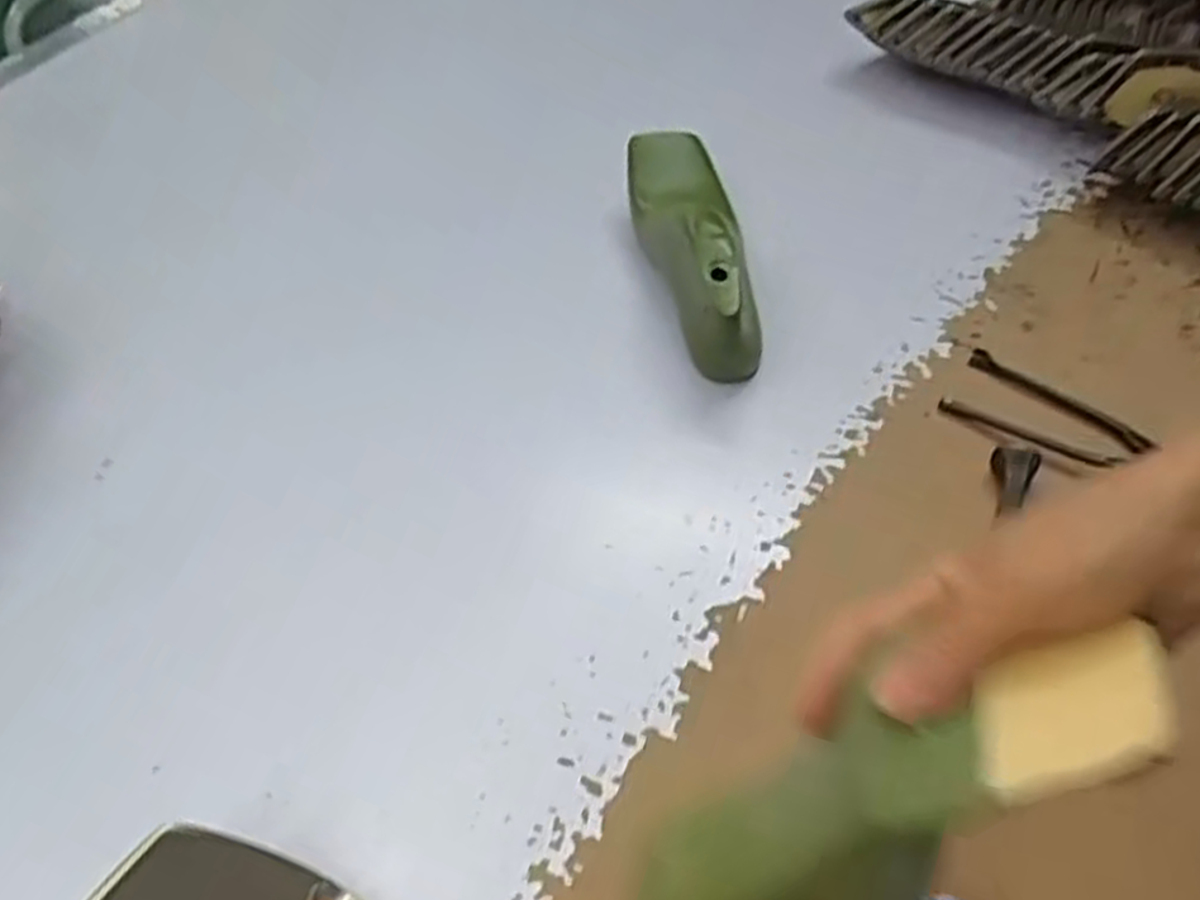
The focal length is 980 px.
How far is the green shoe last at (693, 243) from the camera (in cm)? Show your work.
Edges: (637, 133), (747, 381)
Real size: about 19.6 cm
Size in pixels = sqrt((747 - 637)^2 + (381 - 133)^2) = 271 px
Distance from the camera = focal length * real size / size in pixels = 980 * 19.6 / 271 = 70.9 cm
